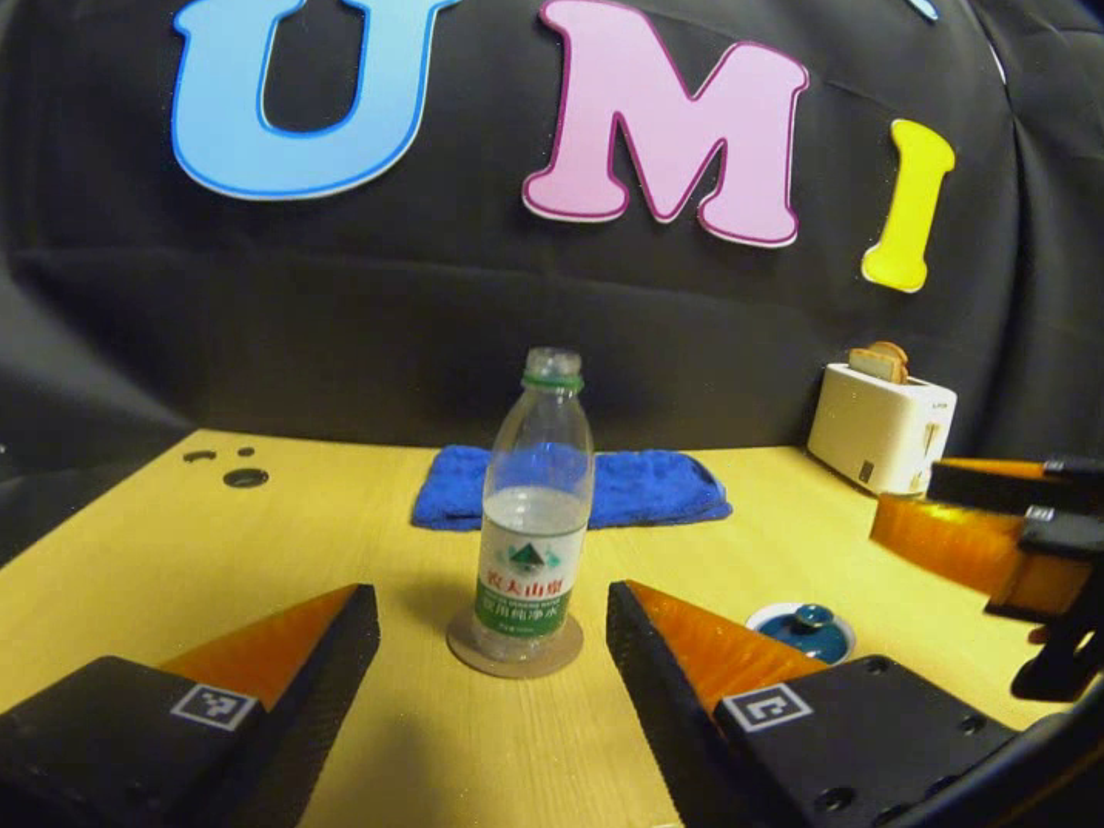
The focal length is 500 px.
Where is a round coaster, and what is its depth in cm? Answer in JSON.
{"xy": [566, 643], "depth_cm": 29.4}
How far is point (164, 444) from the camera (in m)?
0.605
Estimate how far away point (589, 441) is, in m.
0.260
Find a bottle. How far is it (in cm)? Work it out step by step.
Location: (538, 466)
Edges: (484, 500), (590, 510)
Span in pixels = sqrt((590 - 484)^2 + (510 - 500)^2) = 106 px
Actual span: about 5.7 cm
Depth = focal length * actual span / span in pixels = 500 * 5.7 / 106 = 26.9 cm
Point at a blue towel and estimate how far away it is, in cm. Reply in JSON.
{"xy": [656, 489], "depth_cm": 52.0}
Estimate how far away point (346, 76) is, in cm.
43.4
